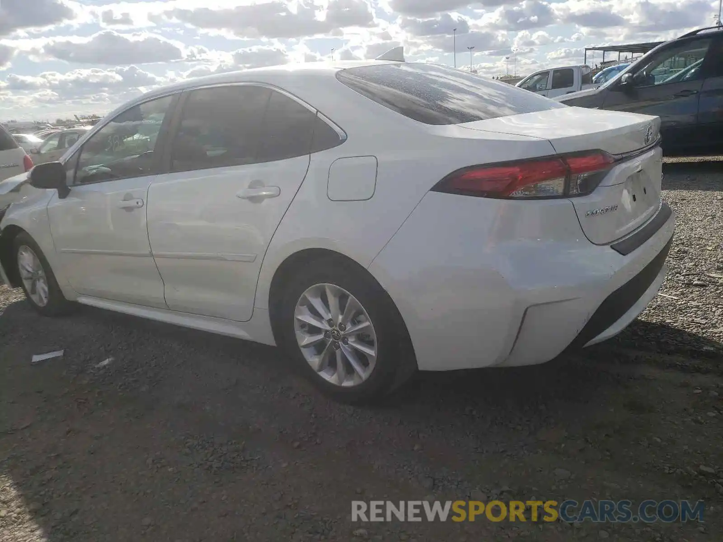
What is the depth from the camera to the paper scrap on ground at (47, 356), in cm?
410.9
